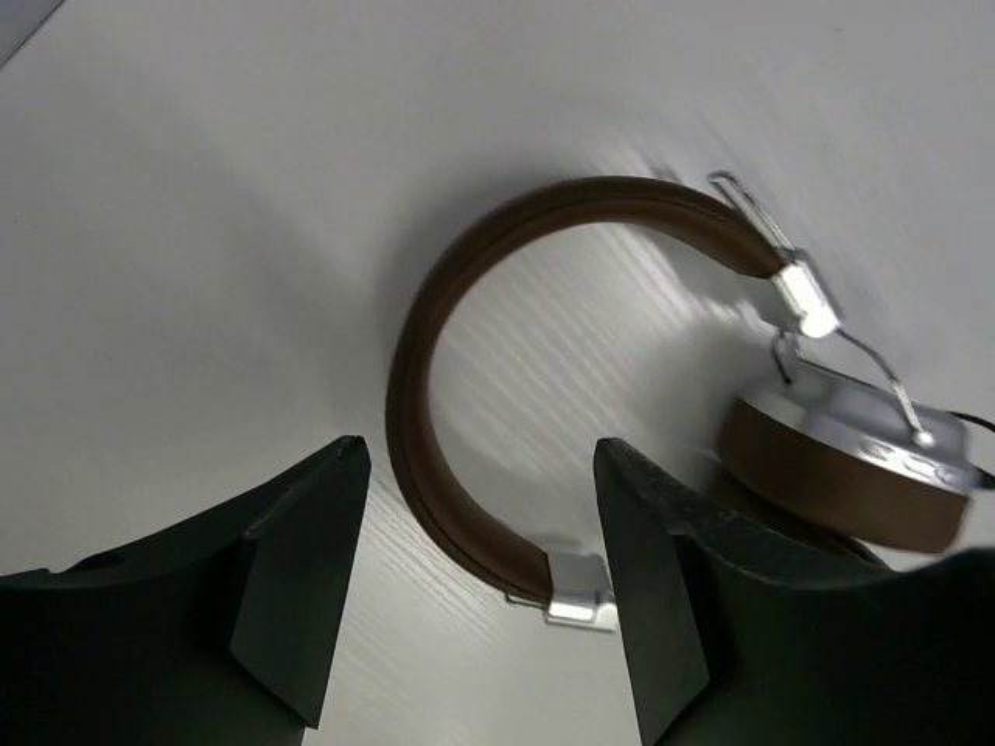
### If a gripper meant to grasp the leftmost of the brown headband at (478,543) or the headphones at (830,457) in the image slipped onto the other one, which did it end up grasping?
the headphones

### Was the camera aimed too far left to have the headphones at (830,457) centred?
yes

